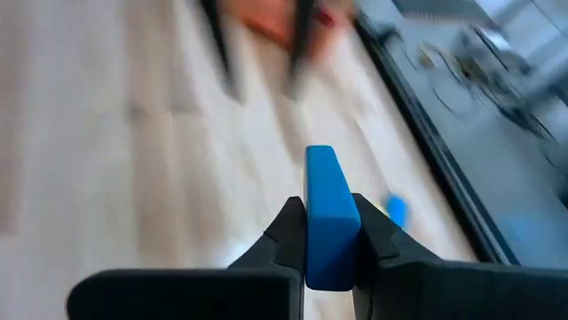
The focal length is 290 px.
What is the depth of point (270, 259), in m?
0.062
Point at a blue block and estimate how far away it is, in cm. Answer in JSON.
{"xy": [330, 213], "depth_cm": 8.1}
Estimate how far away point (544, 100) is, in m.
2.899
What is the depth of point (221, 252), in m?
0.279
